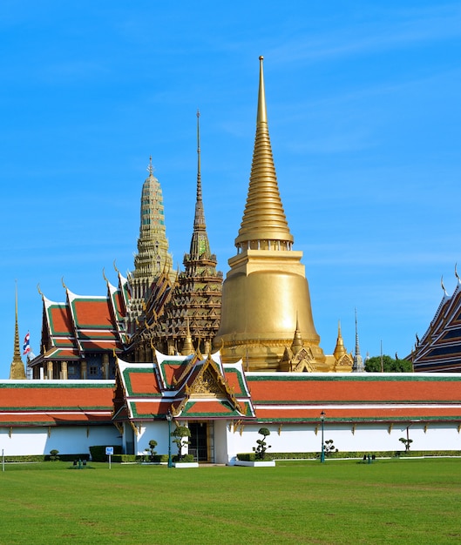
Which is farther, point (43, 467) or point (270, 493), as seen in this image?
point (43, 467)

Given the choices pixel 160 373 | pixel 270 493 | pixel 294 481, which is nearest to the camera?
pixel 270 493

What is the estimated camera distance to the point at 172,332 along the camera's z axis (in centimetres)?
7781

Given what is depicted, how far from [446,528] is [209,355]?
2599 cm

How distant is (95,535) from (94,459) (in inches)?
1108

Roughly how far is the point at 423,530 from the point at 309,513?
2.85 m

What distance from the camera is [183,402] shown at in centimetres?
4031

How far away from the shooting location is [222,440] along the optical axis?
41.6m

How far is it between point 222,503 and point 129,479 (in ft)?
30.7

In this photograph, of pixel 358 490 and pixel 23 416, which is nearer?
pixel 358 490

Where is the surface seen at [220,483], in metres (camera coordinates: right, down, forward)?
(-0.24, 5.39, 26.19)

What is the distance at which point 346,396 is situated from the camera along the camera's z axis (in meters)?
45.8

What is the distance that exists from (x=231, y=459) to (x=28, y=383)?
35.6 ft

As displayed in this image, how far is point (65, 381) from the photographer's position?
153 feet

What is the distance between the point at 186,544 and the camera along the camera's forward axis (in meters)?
14.1

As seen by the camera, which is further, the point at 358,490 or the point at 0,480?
the point at 0,480

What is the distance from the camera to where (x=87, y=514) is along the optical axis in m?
18.0

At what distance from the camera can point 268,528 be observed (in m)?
15.6

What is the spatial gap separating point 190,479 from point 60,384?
763 inches

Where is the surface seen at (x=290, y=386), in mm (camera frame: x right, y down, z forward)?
(2674, 5057, 45656)

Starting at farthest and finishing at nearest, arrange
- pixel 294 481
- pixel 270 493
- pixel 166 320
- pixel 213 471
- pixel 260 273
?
pixel 166 320 → pixel 260 273 → pixel 213 471 → pixel 294 481 → pixel 270 493

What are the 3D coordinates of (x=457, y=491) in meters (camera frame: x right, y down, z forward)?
(4.89, 4.73, 22.16)

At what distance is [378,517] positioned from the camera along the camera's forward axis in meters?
16.7
